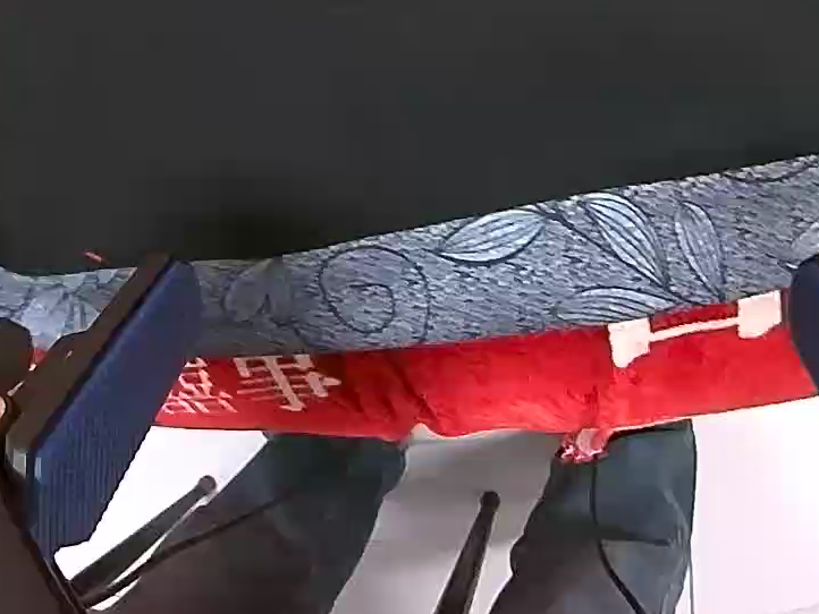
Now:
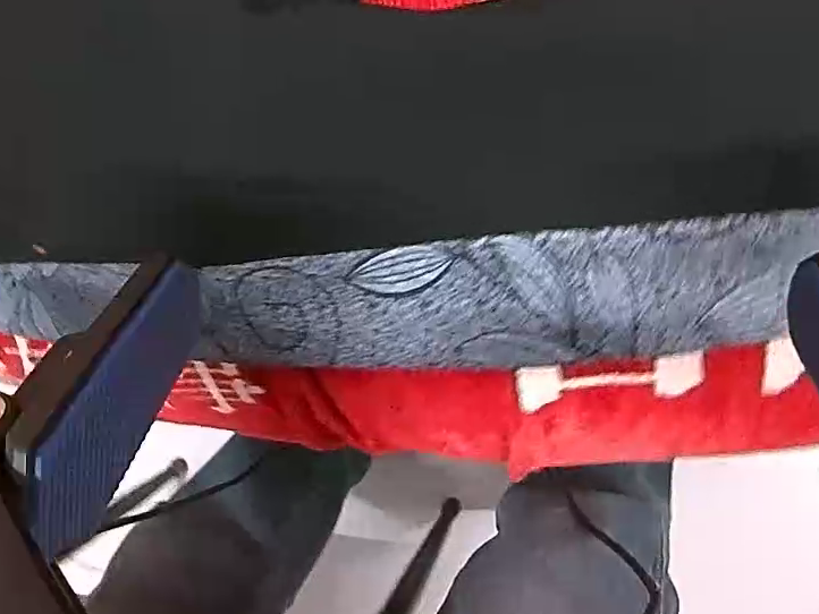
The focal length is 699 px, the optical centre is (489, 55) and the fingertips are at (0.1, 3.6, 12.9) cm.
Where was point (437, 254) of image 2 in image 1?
[529, 217]
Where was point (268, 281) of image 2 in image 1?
[355, 262]
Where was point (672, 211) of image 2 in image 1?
[748, 158]
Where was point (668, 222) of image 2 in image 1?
[747, 167]
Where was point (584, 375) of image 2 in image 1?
[673, 325]
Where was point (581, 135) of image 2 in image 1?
[660, 92]
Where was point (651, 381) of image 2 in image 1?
[735, 324]
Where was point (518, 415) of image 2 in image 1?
[609, 373]
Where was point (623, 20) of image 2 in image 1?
out of view
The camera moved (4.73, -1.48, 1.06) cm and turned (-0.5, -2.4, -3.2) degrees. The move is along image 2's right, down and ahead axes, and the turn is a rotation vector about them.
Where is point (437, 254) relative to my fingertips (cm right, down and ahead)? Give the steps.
Match in image 1: (529, 217)
Lens distortion: small
Without the rotation = (529, 217) rotated by (0.5, 2.4, 3.2) degrees = (549, 214)
Shift in x = 549 − 437 = 112 px
Pixels from centre = 549 − 489 = 60 px
Depth = (focal length × move right − pixels from centre × move ahead) ÷ shift = (699 × 4.73 − 60 × 1.06) ÷ 112 = (3306.27 − 63.6) ÷ 112 = 3242.67 ÷ 112 = 29.0 cm
Right of the camera ≈ -2.2 cm
Down from the camera ≈ 8.5 cm
From the fingertips = (right, down, depth) − fingertips = (-2.2, 8.5, 29.0) − (0.1, 3.6, 12.9) = (-2.3, 4.9, 16.1) cm
Is that point where the fingertips would close? no
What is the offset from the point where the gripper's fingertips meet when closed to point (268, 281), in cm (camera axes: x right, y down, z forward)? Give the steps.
Match in image 1: (355, 262)
Lens distortion: too large to triangulate
Depth ≈ 29.8 cm
Right of the camera ≈ -10.2 cm
Down from the camera ≈ 10.4 cm
From the fingertips = (right, down, depth) − fingertips = (-10.2, 10.4, 29.8) − (0.1, 3.6, 12.9) = (-10.3, 6.8, 16.9) cm
Is that point where the fingertips would close? no
